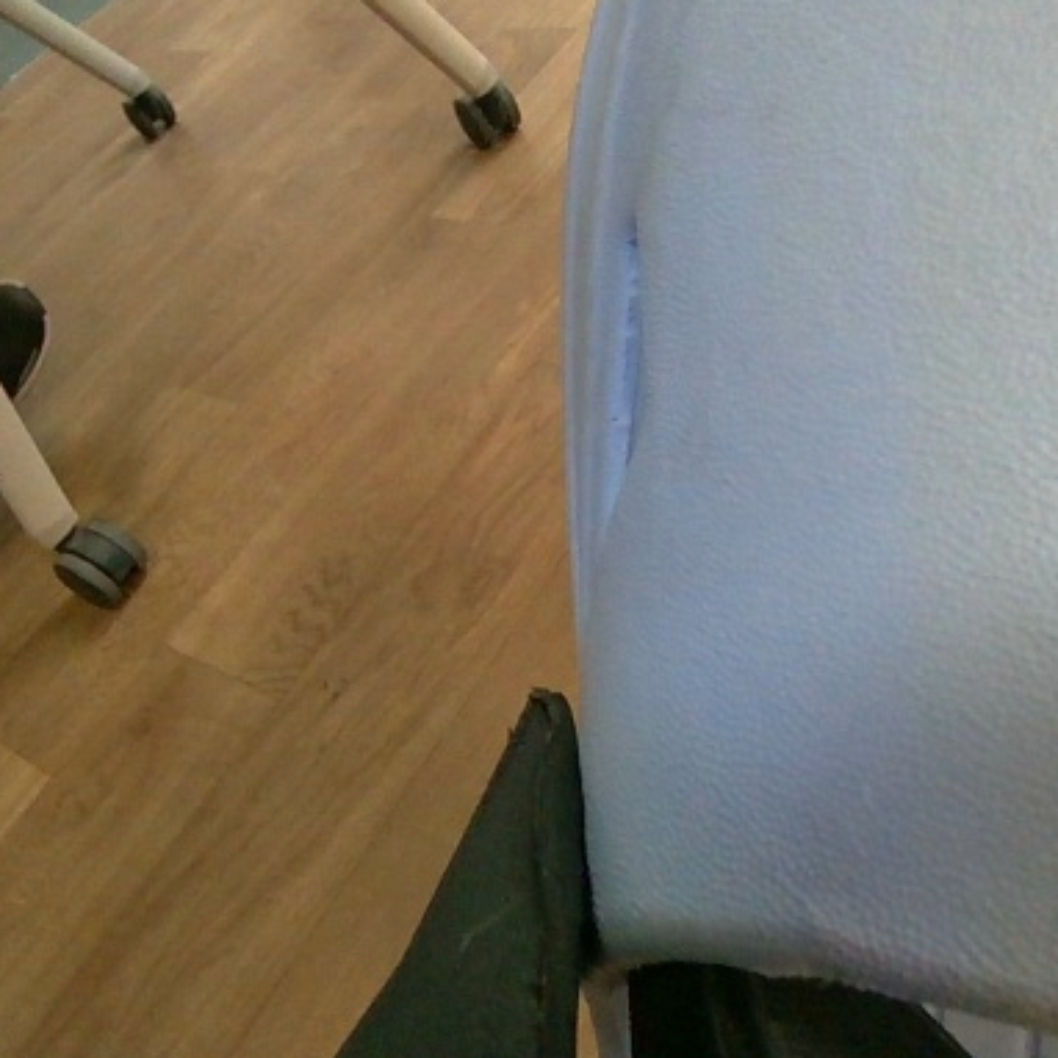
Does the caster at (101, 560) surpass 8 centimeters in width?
No
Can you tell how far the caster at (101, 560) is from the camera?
78.1 centimeters
